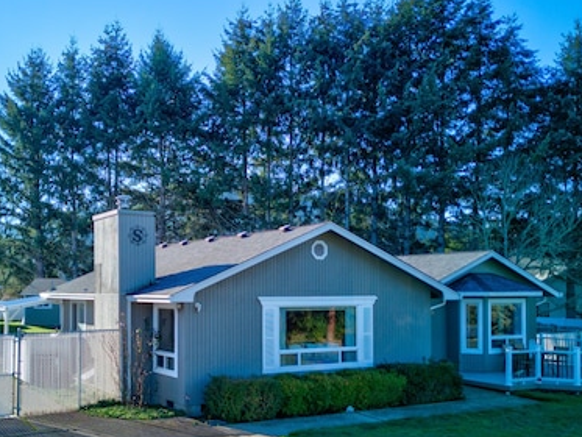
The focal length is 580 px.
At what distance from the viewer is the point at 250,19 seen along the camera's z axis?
35.0 m

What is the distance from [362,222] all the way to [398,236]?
7.89 feet

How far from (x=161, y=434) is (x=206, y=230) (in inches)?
965

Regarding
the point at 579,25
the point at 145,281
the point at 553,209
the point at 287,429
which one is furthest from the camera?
the point at 579,25

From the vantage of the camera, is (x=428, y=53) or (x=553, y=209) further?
(x=428, y=53)

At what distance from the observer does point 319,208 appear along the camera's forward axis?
33.1 metres

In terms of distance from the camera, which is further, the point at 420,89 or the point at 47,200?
the point at 47,200

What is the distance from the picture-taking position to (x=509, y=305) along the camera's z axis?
1759 cm

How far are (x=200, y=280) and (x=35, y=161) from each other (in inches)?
1136

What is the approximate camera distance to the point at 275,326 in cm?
1273

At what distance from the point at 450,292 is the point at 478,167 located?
16736 mm

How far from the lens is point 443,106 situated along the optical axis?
30.6 metres

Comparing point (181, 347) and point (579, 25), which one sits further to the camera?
point (579, 25)

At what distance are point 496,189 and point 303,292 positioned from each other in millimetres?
17996

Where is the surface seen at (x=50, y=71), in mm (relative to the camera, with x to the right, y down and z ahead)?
(-16056, -9775, 38794)

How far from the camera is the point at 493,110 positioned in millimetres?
32377

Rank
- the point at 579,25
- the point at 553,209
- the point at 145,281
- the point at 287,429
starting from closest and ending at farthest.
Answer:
1. the point at 287,429
2. the point at 145,281
3. the point at 553,209
4. the point at 579,25

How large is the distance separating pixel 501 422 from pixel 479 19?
85.5 ft

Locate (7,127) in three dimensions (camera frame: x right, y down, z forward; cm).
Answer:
(-1857, -595, 3741)

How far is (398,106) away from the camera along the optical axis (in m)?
30.8

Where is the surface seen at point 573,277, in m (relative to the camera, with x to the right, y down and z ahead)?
(13.53, 2.91, 29.21)

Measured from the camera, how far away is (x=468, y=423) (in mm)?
11501

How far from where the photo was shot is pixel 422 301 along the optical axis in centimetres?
1540
